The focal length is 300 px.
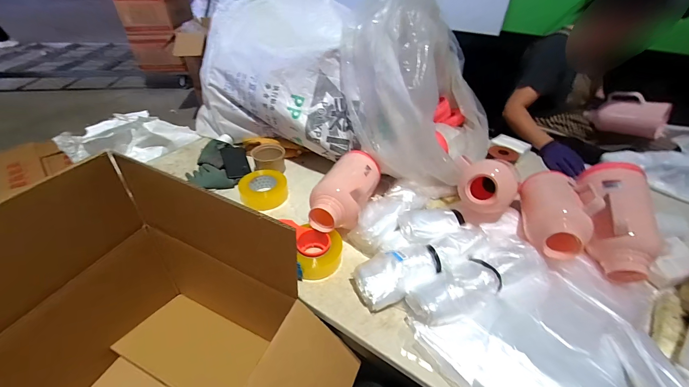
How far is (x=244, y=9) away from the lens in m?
1.070

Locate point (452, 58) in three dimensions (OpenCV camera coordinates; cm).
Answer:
(46.4, -58.3, 128.5)

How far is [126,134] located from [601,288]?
56.49 inches

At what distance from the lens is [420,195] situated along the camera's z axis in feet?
2.801

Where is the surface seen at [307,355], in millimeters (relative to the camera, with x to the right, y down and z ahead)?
(-71, 308, 565)

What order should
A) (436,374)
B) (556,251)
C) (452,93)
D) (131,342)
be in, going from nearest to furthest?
(436,374) → (556,251) → (131,342) → (452,93)

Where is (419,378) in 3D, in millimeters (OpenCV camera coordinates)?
(131, 323, 519)

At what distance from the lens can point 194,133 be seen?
3.756 feet

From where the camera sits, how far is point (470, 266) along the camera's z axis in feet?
2.032

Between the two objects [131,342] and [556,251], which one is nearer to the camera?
[556,251]

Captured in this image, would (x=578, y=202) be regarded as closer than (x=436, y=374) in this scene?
No

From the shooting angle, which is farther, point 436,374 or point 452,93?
point 452,93

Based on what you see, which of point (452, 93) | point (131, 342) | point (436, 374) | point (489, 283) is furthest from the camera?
point (452, 93)

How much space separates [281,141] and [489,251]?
70.9 centimetres

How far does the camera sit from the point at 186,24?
209.3 cm

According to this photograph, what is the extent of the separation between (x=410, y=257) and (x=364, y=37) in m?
0.587

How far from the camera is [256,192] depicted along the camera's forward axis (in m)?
0.861

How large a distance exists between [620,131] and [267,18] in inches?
82.24

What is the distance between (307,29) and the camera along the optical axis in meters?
1.007

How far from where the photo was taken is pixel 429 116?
2.498 ft

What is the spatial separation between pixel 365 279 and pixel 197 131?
3.099ft

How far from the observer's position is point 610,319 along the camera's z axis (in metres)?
0.613

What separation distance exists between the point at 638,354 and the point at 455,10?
1980mm
